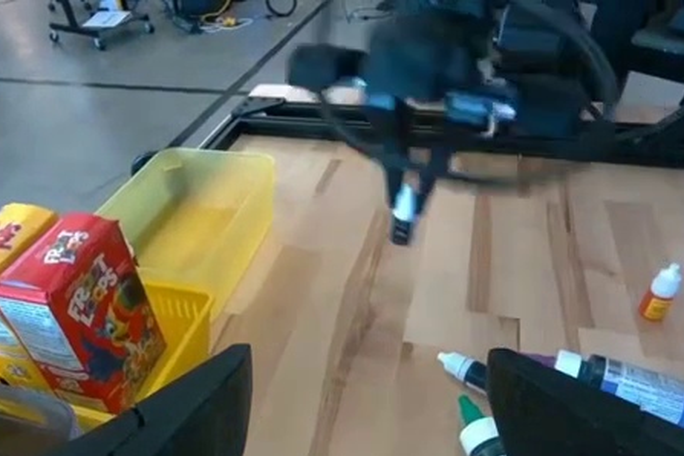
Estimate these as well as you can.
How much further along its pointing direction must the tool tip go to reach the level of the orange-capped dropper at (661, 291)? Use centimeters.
I'd say 25.1 centimeters.
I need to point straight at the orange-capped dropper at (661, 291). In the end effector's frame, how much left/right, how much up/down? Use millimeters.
Shift 243 millimeters right and 80 millimeters down.
